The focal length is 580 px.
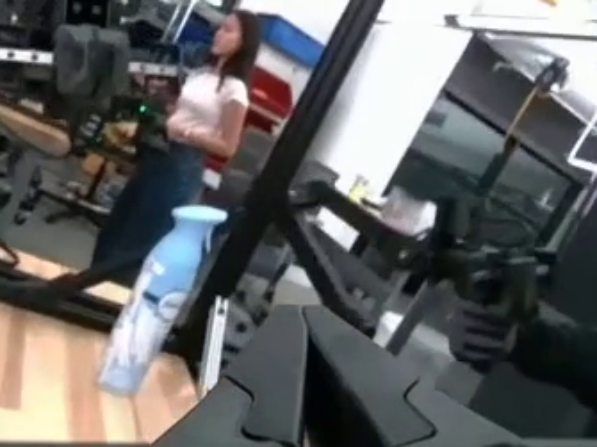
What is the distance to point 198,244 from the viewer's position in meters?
0.66

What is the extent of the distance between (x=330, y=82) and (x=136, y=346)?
415 mm

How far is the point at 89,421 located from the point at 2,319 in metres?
0.20

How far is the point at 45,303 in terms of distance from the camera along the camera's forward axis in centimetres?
75.0

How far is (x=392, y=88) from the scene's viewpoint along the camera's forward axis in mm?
4268

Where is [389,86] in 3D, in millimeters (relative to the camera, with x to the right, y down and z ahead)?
(640, -990, 4267)

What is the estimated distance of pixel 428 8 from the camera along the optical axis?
3945 millimetres

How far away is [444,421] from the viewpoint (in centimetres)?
6.4

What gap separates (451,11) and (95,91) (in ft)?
11.93

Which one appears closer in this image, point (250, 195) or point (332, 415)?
point (332, 415)

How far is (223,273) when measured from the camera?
82.2 centimetres

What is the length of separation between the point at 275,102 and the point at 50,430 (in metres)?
3.67

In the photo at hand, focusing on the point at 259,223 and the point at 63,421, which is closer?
the point at 63,421

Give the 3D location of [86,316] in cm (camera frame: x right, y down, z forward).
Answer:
(-29.8, 13.0, 78.0)

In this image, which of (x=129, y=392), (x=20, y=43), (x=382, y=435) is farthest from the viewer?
(x=129, y=392)

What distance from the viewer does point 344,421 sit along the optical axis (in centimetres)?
7.0

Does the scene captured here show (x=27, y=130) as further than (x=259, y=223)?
Yes

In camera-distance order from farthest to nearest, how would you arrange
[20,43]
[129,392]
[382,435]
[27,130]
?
[27,130] > [129,392] > [20,43] > [382,435]

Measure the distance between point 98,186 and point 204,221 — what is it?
3.10 m

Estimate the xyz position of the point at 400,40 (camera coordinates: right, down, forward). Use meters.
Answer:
(0.707, -1.305, 4.210)

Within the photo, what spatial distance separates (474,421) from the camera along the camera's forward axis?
65 mm

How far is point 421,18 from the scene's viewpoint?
13.006 ft

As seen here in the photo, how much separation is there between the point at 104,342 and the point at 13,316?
0.13 metres
